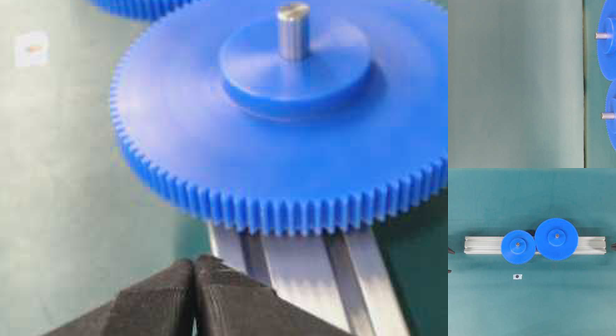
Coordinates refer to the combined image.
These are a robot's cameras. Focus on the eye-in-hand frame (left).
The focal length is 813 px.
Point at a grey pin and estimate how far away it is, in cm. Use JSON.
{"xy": [293, 30], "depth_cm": 30.5}
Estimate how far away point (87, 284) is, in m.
0.334
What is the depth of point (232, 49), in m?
0.326
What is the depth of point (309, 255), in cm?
31.6
